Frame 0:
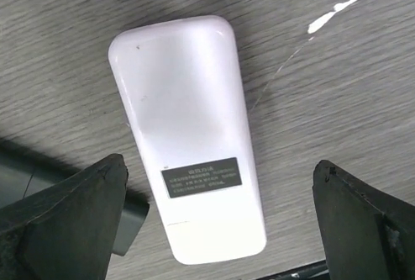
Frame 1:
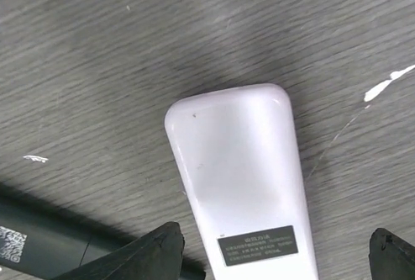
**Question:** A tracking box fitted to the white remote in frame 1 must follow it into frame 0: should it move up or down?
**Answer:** up

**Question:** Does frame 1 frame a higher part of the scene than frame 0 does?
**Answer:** yes

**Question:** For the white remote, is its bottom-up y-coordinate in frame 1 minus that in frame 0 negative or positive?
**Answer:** negative

